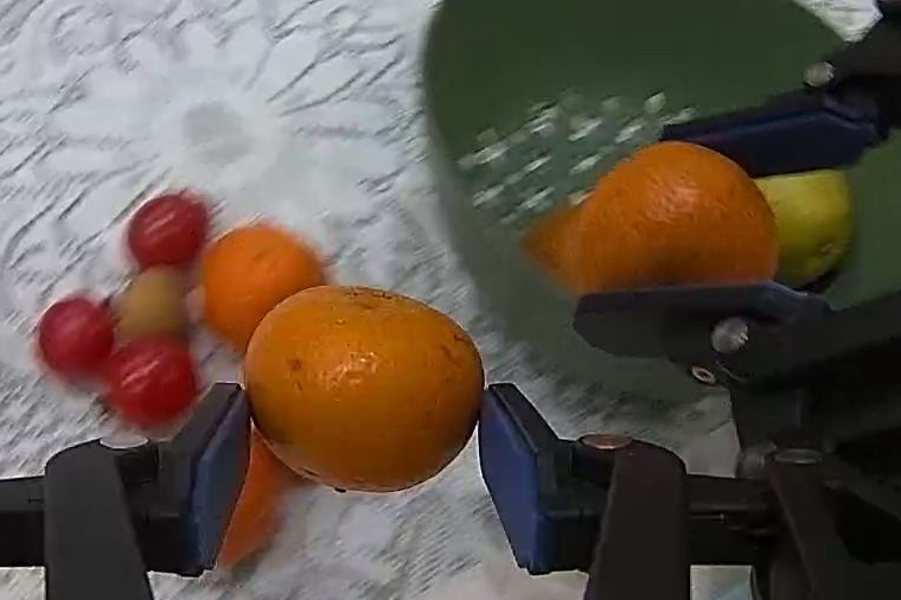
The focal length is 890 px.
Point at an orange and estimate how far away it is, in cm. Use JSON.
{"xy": [365, 385], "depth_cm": 13.9}
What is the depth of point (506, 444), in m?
0.123
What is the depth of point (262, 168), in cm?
36.1
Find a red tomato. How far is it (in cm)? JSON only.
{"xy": [167, 230], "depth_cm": 31.0}
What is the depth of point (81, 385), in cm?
29.5
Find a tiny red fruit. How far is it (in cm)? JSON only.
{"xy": [75, 332], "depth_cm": 28.3}
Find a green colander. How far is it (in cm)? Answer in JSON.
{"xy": [562, 53], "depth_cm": 37.5}
